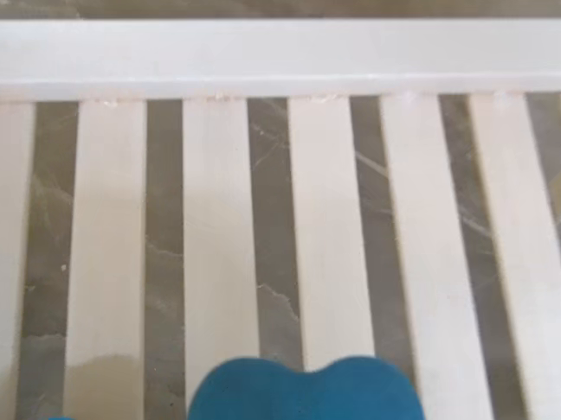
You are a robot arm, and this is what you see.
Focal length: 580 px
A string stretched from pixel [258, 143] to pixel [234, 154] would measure 1.0 centimeters.
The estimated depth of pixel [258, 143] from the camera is 18.3 centimeters.
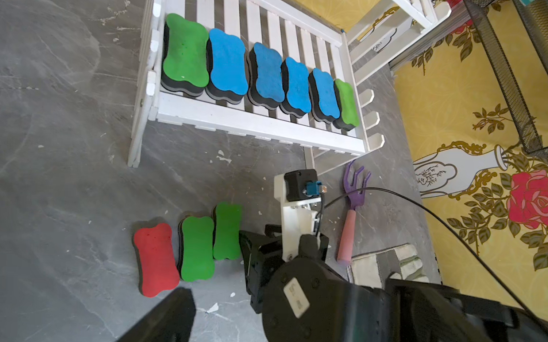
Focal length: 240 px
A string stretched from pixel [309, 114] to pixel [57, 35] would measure 32.6 centimeters.
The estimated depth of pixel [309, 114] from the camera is 32.9 centimeters.
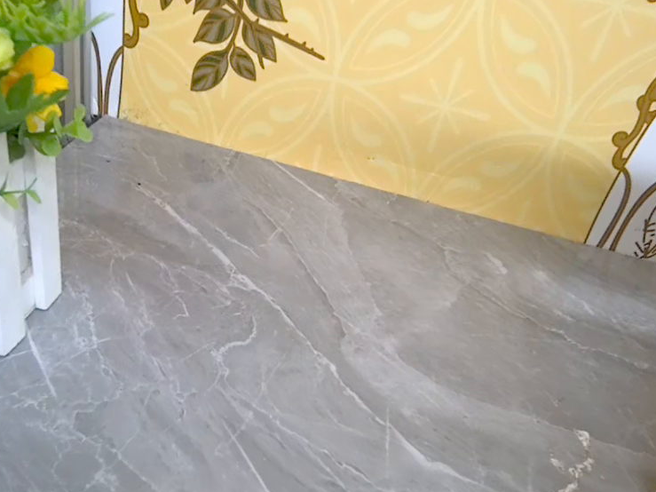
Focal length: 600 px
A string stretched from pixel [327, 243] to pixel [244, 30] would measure 19.4 centimeters.
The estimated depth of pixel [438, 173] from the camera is 54.1 centimeters.
